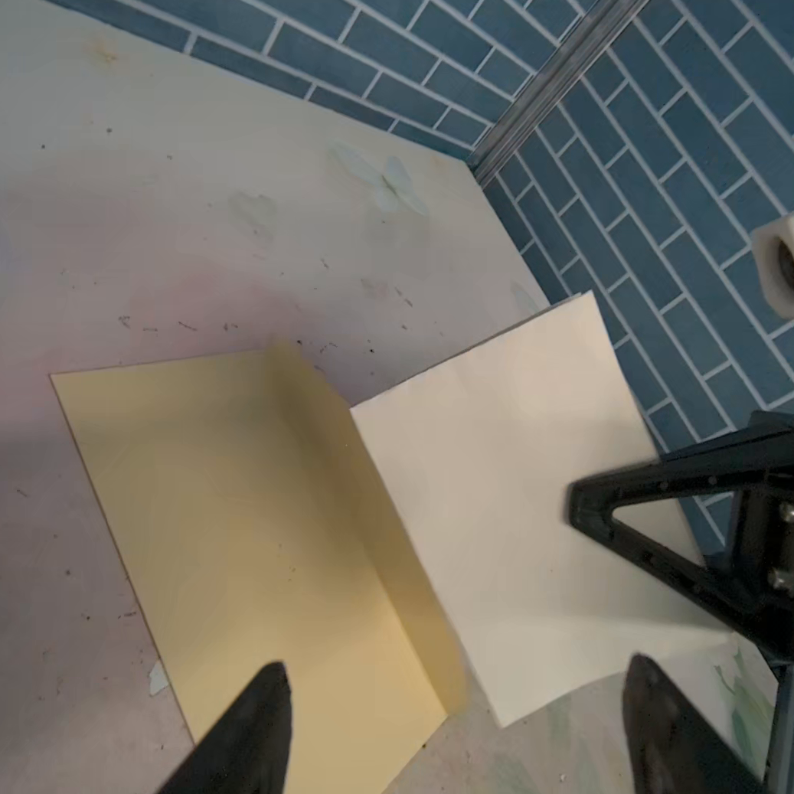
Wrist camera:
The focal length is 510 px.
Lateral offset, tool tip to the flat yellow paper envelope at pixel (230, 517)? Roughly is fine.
Approximately 11 centimeters left.
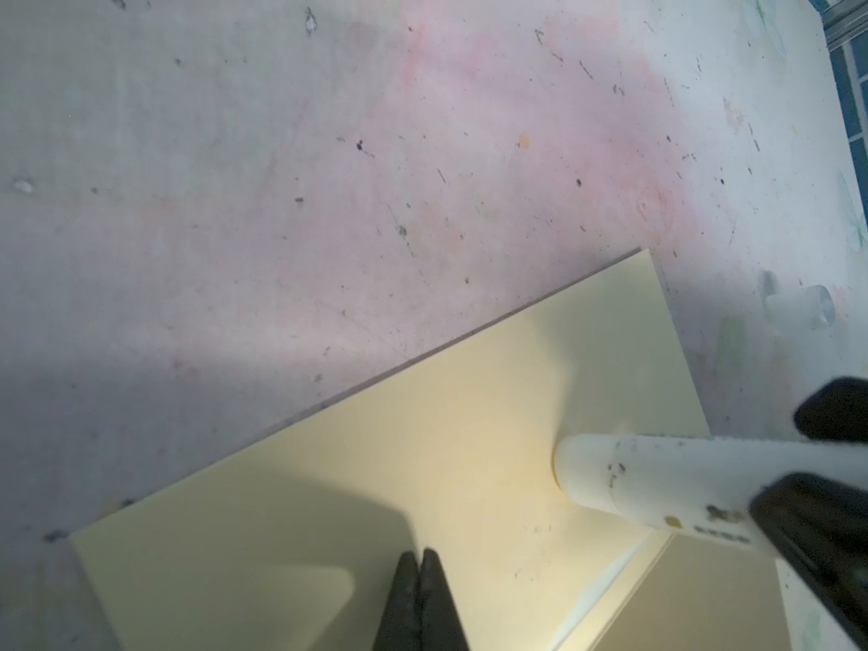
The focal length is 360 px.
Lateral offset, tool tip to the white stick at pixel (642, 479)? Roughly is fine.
Approximately 6 centimeters right.
